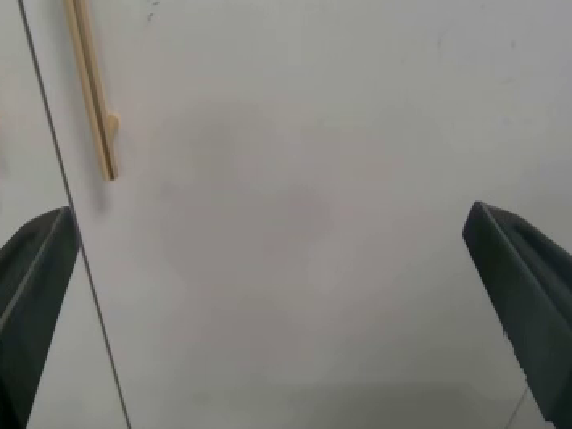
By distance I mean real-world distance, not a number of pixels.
> how far away is point (342, 205) from point (313, 152)
A rough figure will do. Spell it out.
Fifty millimetres.
> At what distance from the camera does point (313, 152) appear? A rough figure will do. Spell it out.
Three hundred fifty-six millimetres.
> Need depth of point (103, 166) from the camera. A rough figure will do. Spell it out.
Three hundred twenty-eight millimetres.
